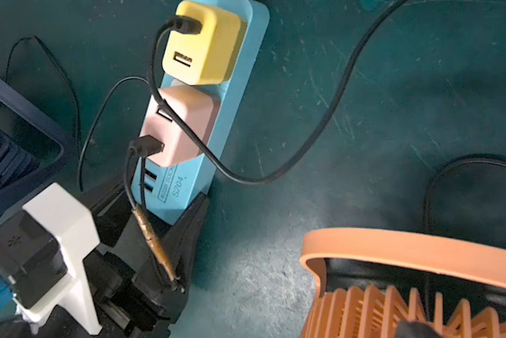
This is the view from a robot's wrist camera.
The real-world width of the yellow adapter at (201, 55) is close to 4.6 centimeters.
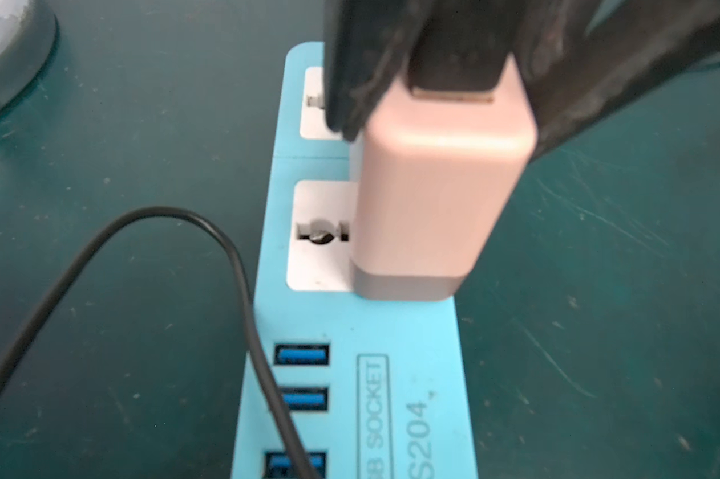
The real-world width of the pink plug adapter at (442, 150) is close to 2.7 centimeters.
